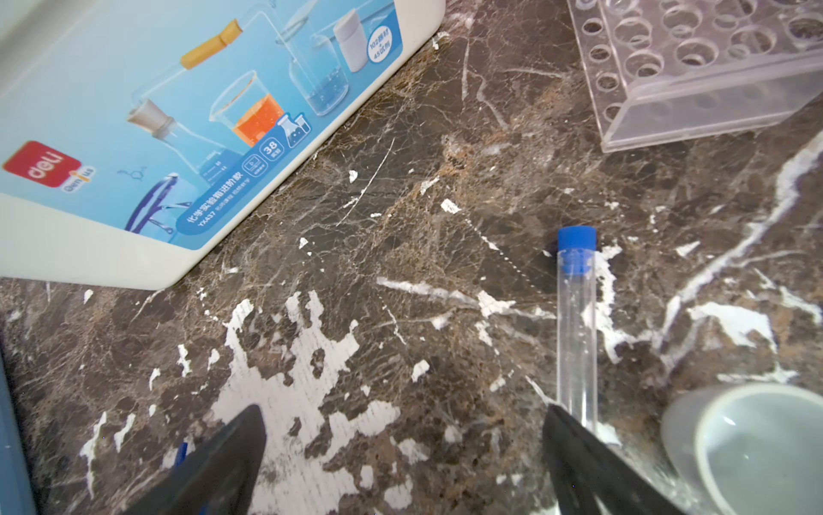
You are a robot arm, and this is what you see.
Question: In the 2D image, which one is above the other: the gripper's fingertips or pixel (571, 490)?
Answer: the gripper's fingertips

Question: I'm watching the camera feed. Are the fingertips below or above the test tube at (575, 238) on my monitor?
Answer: below

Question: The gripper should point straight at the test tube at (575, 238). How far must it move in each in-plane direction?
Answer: 3.2in to the right and 1.4in up

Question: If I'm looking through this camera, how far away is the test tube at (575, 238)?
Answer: 5.2in

